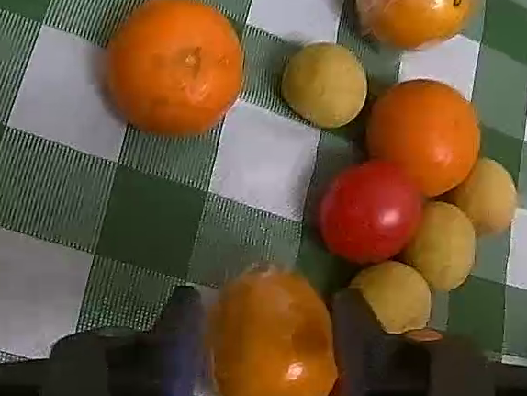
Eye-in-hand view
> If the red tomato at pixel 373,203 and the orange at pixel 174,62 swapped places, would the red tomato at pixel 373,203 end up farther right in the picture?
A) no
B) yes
A
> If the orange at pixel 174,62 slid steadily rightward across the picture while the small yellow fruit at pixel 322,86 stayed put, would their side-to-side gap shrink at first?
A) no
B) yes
B
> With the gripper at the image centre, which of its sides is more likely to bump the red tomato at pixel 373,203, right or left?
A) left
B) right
B
